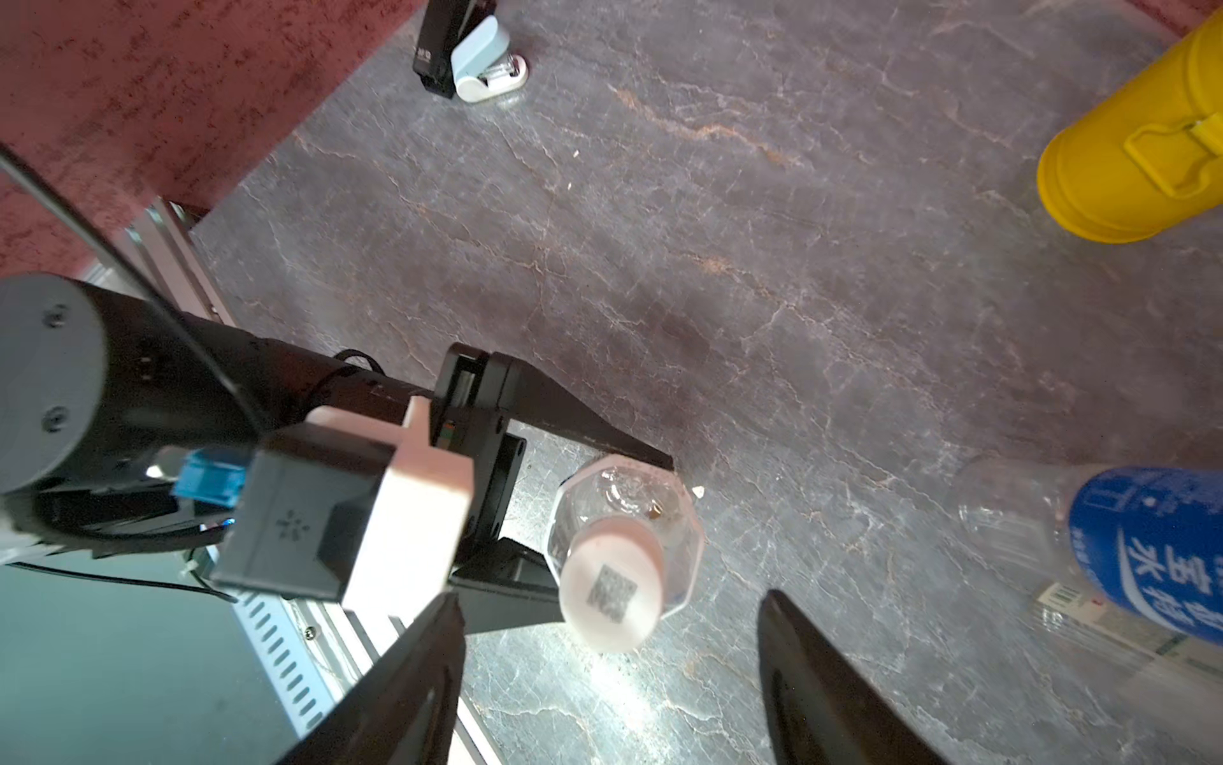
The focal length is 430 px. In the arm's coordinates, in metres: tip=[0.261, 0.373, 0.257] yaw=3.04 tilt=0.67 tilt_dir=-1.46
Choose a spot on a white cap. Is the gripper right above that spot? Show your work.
White cap: pixel (613, 564)
Going straight down, the gripper lands at: (619, 592)
Gap right in the image ≈ -0.002 m
Gap up in the image ≈ 0.007 m
Image right, in the arm's axes = (cos(yaw), sin(yaw)) = (cos(3.04), sin(3.04)) = (-0.995, 0.101)
Image up, in the arm's axes = (-sin(yaw), cos(yaw)) = (-0.101, -0.995)
Move = gap right * image right + gap up * image up = -0.002 * (-0.995, 0.101) + 0.007 * (-0.101, -0.995) = (0.001, -0.007) m
Target = tip + move = (0.261, 0.373) + (0.001, -0.007) = (0.262, 0.366) m
Distance to move = sqrt(0.001^2 + (-0.007)^2) = 0.007 m
Lined up (within 0.02 m)? 0.007 < 0.02, so yes
